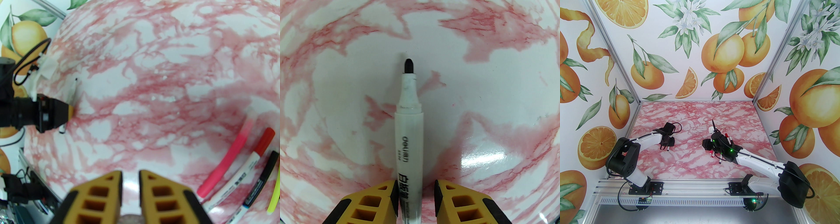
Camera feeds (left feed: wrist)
[request] Find the distance between the pink-marbled counter at column 153, row 76 and the camera.
(A) 0.232 metres
(B) 0.548 metres
(C) 0.357 metres
(D) 0.840 metres
[reply] A
[request] Does the point at column 147, row 119 appear closer to the camera than the point at column 100, row 35 in this picture?
(A) Yes
(B) No
[reply] A
[request] What's the distance from my viewpoint to the point at column 218, row 129?
(A) 0.163 metres
(B) 0.298 metres
(C) 0.547 metres
(D) 0.089 metres
[reply] A
[request] does the point at column 172, row 134 sit closer to the lens than the point at column 66, row 47 does
(A) Yes
(B) No
[reply] A
[request] How far apart, point to point, are the pink-marbled counter at column 153, row 76 and the point at column 66, row 47?
(A) 1.766 metres
(B) 1.038 metres
(C) 0.359 metres
(D) 0.610 metres
[reply] C
[request] depth from camera for the point at column 78, row 162
(A) 0.276 metres
(B) 0.132 metres
(C) 0.030 metres
(D) 0.063 metres
[reply] A
